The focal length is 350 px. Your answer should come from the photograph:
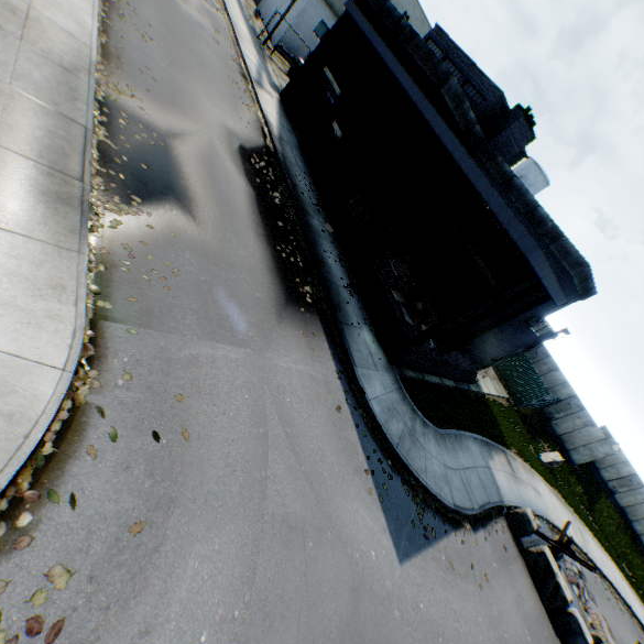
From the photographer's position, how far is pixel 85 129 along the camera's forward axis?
25.5 ft

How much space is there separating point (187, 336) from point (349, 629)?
6295mm

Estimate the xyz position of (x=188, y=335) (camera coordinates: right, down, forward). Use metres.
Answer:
(-2.75, 0.28, 7.15)

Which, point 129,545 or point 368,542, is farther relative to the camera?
point 368,542

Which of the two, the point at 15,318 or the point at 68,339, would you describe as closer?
the point at 15,318

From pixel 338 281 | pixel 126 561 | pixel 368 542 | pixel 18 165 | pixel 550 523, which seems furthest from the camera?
pixel 550 523

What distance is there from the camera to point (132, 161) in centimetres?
871

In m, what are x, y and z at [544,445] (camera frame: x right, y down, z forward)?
(17.22, 9.62, 27.65)

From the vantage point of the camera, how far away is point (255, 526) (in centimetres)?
602

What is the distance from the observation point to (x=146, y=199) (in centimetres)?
836

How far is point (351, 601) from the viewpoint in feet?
21.9

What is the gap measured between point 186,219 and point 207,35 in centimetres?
1552

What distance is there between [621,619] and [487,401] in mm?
13012

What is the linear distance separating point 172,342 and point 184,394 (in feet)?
3.53

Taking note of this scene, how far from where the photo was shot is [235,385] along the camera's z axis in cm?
736

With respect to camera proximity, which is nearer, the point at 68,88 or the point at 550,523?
the point at 68,88

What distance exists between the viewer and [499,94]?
16377 millimetres

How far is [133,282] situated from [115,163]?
344cm

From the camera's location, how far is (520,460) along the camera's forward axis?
19.7 meters

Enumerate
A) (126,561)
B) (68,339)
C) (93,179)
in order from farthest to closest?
1. (93,179)
2. (68,339)
3. (126,561)

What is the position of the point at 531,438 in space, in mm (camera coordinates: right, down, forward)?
(14624, 8227, 24949)

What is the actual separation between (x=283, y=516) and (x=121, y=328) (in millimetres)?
4552

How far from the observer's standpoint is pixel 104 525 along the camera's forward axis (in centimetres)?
444
